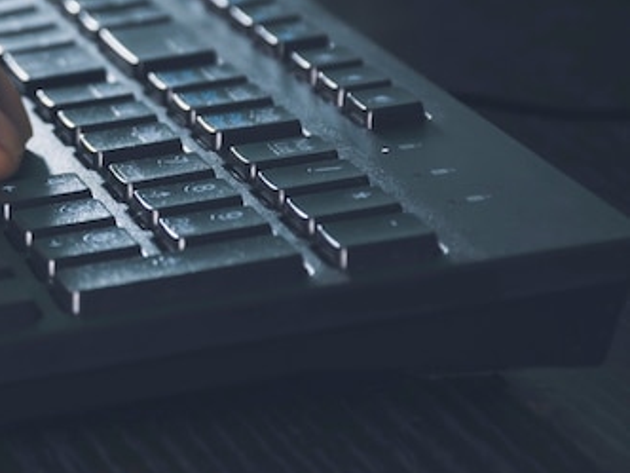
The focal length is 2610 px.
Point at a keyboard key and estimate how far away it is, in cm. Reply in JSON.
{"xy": [179, 276], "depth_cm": 36.6}
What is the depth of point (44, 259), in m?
0.37
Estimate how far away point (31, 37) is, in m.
0.46
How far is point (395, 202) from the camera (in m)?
0.38
